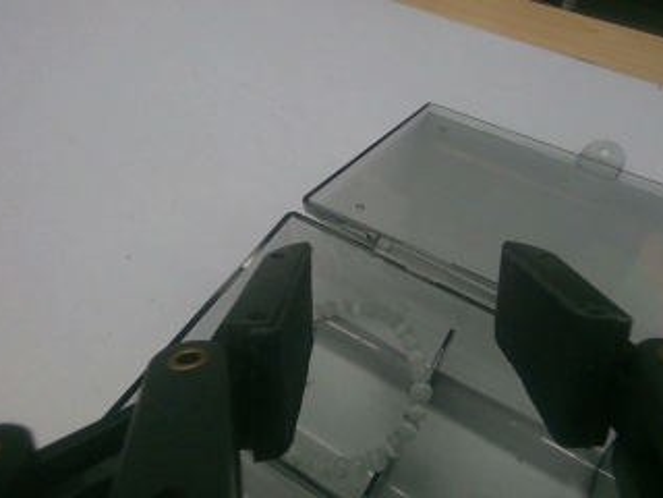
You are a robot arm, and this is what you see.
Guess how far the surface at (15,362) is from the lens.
17.0 centimetres
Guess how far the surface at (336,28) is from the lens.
29.5 centimetres
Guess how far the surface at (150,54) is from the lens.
28.5 centimetres
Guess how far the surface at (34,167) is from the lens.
23.0 centimetres
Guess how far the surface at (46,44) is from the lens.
29.6 centimetres
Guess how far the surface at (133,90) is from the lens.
26.4 centimetres
